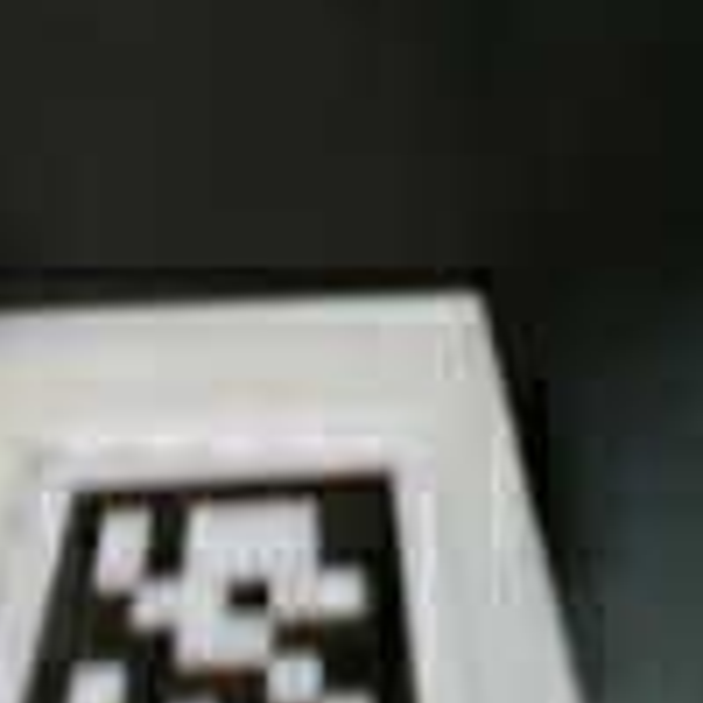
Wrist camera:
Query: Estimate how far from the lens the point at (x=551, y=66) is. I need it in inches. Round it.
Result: About 3 inches.
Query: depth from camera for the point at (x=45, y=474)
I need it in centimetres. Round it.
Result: 7 centimetres.
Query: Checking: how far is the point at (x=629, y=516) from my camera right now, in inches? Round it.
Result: The point at (x=629, y=516) sits about 3 inches away.
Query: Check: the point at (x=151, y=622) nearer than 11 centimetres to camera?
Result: Yes.
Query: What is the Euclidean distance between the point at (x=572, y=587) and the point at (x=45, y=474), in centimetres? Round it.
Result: My estimate is 4 centimetres.
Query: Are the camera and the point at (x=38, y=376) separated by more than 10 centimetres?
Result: No.
